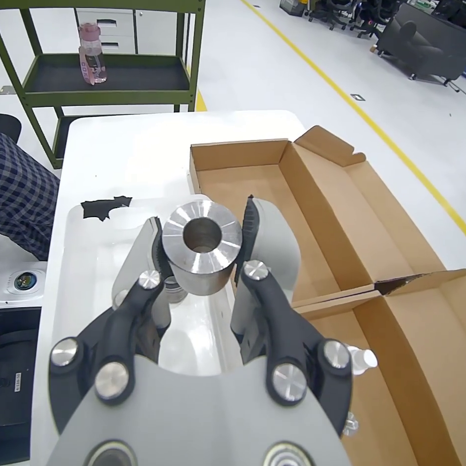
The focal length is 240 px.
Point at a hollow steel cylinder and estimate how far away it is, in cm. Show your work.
Location: (199, 264)
Edge pixels: (162, 232), (235, 260)
Apparent size = sqrt((235 - 162)**2 + (260 - 232)**2) = 78 px
Real size ~ 3.7 cm
Distance from the camera = focal length * real size / apparent size = 240 * 3.7 / 78 = 11.4 cm
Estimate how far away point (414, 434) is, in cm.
26.2
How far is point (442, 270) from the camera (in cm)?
42.1
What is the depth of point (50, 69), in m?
1.006
